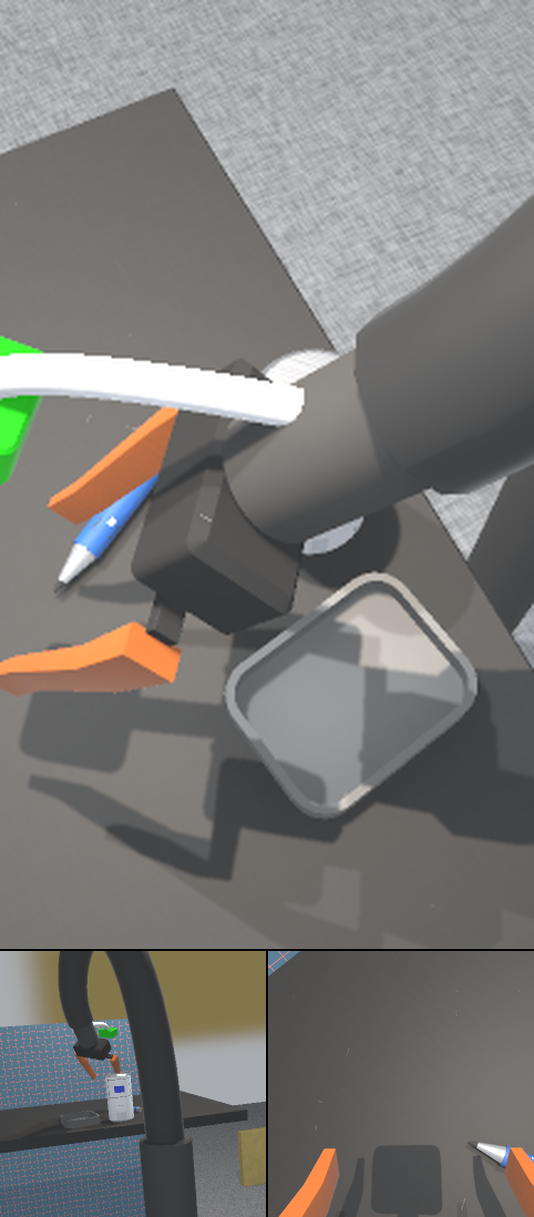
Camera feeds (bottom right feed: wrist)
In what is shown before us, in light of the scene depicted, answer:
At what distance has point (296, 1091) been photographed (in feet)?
0.897

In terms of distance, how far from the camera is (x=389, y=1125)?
238 mm

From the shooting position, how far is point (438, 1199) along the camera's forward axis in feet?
0.687

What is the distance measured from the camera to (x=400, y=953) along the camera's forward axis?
0.295 m

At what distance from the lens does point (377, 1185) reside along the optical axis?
22.4cm

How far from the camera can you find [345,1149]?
24.1 centimetres

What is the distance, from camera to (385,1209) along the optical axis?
0.217 m

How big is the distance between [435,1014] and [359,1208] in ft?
0.665

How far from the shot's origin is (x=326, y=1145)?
24.7cm

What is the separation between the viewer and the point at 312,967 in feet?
1.056

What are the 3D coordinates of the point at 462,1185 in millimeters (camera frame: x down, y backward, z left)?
(86, -208, -52)

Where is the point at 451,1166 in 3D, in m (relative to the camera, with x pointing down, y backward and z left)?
(0.072, -0.214, -0.044)

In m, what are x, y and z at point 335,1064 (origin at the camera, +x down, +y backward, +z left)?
(-0.021, -0.272, 0.072)
